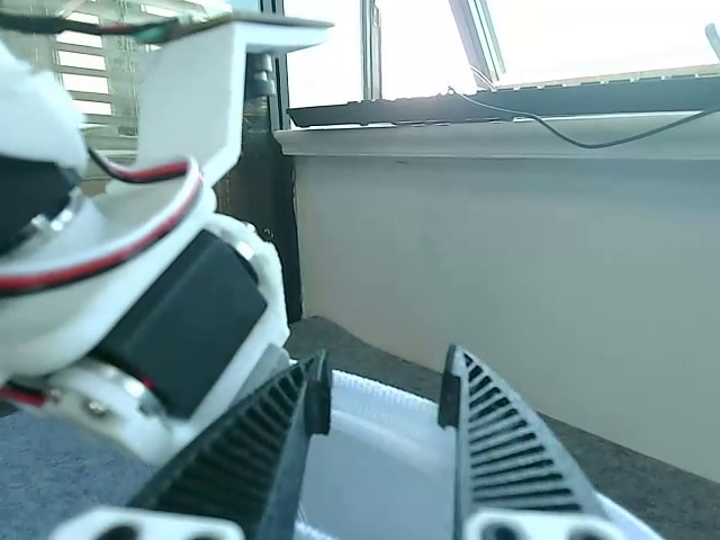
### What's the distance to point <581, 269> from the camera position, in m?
0.436 meters

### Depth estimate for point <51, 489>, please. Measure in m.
0.382 meters

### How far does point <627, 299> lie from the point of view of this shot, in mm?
414 millimeters

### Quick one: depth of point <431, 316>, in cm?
56.6 centimeters

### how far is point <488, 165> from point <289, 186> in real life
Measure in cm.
30.4 centimeters

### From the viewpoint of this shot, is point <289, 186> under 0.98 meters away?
Yes

